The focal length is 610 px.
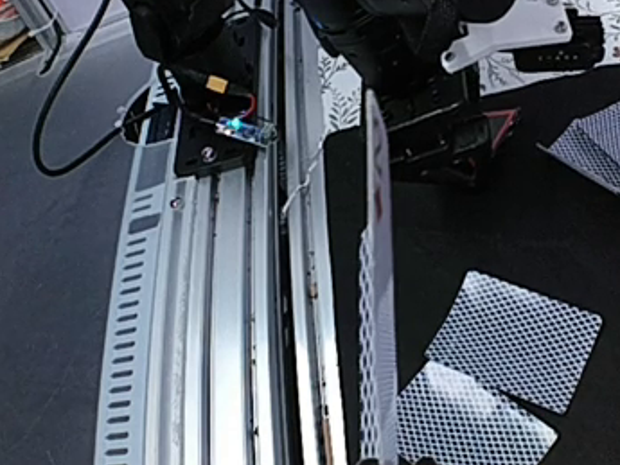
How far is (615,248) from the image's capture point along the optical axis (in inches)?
13.24

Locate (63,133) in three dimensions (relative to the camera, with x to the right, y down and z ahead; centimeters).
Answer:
(-25.4, -9.5, 58.9)

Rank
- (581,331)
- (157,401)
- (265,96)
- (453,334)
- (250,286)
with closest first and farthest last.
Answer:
(581,331), (453,334), (157,401), (250,286), (265,96)

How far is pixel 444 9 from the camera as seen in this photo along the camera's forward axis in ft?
0.737

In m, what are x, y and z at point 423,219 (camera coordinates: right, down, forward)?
(0.074, -0.008, 0.396)

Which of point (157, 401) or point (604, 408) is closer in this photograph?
point (604, 408)

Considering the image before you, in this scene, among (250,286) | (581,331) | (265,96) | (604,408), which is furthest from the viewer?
(265,96)

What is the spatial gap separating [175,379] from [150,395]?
2.1cm

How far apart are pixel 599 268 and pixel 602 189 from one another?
59 millimetres

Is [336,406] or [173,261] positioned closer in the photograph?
[336,406]

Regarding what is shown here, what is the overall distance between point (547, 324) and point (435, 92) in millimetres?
145

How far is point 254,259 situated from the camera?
0.424 meters

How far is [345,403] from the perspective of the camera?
0.342 m

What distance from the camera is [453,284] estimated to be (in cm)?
36.1

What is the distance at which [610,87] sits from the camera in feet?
1.333

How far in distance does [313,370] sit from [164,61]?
26.5 cm

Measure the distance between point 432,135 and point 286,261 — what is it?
14.4 centimetres

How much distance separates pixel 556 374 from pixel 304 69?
0.340 m

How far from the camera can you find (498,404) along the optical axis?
0.308 metres

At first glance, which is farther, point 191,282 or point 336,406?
point 191,282

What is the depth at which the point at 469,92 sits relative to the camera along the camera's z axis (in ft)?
1.029

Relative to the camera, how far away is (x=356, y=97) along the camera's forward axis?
0.483 m

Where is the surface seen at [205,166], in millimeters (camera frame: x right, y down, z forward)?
(-83, -51, 478)
